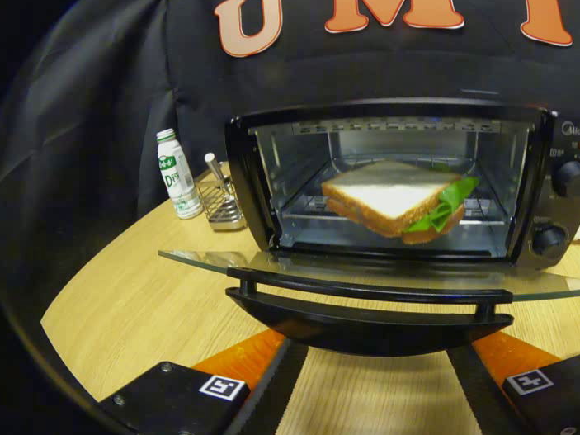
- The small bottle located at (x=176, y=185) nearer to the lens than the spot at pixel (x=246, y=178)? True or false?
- False.
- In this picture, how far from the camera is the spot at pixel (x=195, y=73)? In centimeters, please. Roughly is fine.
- Its depth is about 72cm.
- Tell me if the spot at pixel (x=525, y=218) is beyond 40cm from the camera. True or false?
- False.
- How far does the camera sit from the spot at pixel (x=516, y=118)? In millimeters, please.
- Approximately 125mm.
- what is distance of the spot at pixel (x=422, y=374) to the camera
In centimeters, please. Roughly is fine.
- Depth: 16cm.
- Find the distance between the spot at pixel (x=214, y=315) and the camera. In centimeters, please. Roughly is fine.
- About 26cm from the camera.
